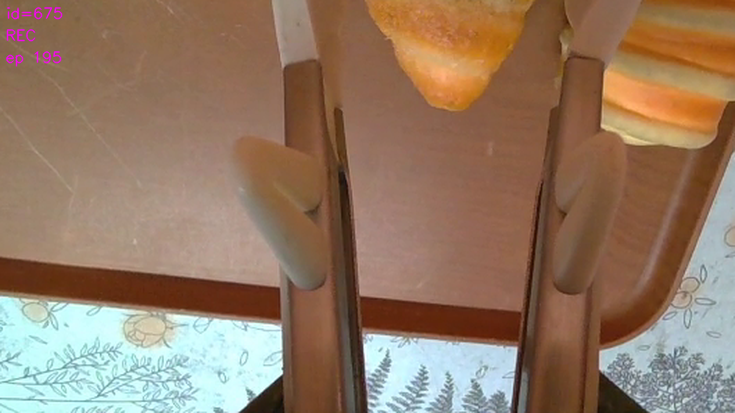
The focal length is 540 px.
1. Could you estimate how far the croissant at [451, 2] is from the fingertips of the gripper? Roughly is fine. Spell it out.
ten centimetres
